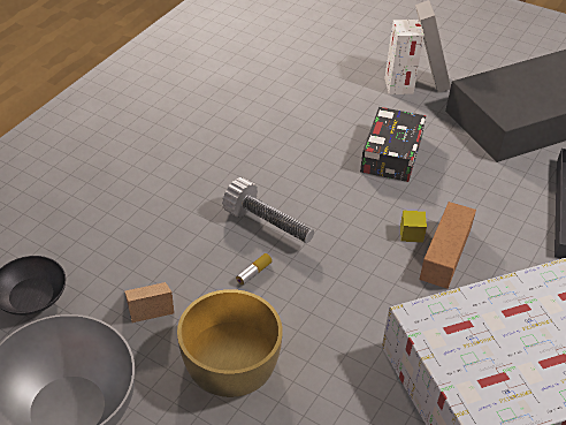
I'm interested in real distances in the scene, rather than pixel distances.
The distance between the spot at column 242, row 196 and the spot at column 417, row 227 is 22.0 centimetres.
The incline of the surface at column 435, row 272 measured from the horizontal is 90 deg.
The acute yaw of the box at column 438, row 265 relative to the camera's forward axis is 21 deg.
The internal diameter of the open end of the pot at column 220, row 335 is 10.3 centimetres.
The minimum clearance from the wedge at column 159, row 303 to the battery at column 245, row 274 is 8.2 centimetres.
